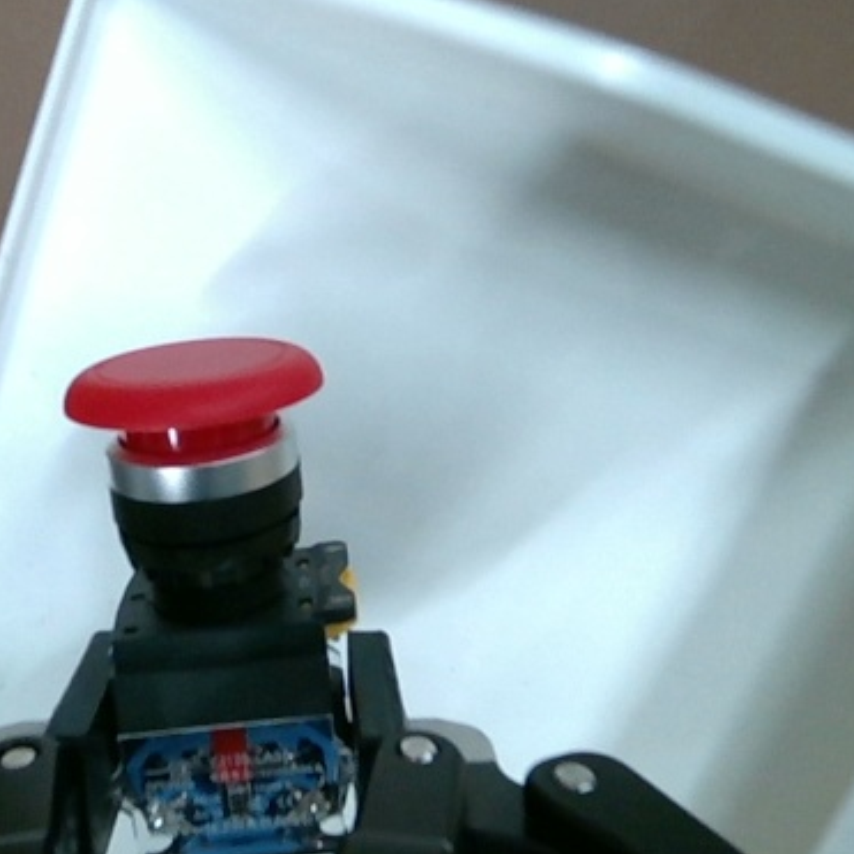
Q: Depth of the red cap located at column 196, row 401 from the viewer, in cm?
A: 13.2 cm
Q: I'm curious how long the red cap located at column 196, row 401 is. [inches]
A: 1.5 in
